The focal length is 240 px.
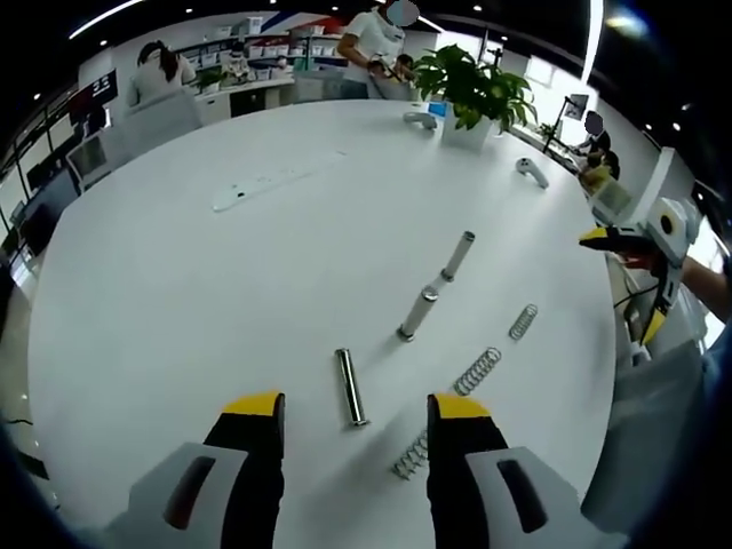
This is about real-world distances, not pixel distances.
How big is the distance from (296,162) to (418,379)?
386 millimetres

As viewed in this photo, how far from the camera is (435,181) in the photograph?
1.286ft

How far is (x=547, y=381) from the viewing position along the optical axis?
17.4cm

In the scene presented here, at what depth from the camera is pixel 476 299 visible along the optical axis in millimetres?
229

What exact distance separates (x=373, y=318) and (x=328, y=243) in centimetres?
10.0

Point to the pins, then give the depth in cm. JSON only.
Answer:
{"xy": [418, 315], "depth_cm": 16.6}

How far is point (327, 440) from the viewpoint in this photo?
13.7 cm

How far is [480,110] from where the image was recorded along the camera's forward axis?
47.1 cm

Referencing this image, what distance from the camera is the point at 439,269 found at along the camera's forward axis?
249 mm

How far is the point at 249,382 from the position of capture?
0.507 ft

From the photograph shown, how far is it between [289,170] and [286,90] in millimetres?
3254

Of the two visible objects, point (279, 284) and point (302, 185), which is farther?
point (302, 185)

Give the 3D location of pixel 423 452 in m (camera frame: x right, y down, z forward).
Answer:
(0.045, 0.119, 0.136)

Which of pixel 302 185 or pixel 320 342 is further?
pixel 302 185

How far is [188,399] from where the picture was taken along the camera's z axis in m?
0.13

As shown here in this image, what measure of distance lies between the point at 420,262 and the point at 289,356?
0.16 meters

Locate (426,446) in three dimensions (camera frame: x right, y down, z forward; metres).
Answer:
(0.046, 0.115, 0.137)
